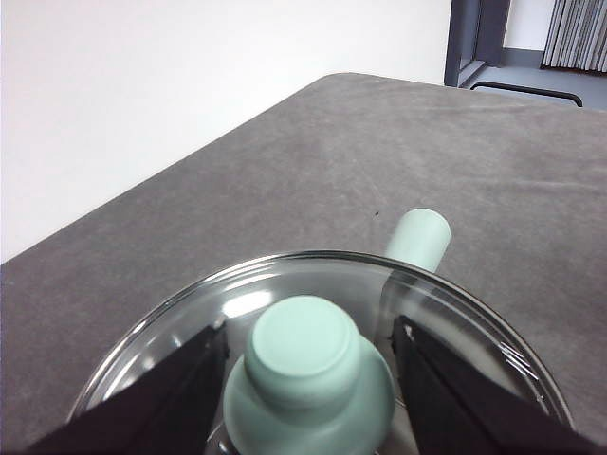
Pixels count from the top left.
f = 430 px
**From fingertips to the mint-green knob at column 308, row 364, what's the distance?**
0.016 m

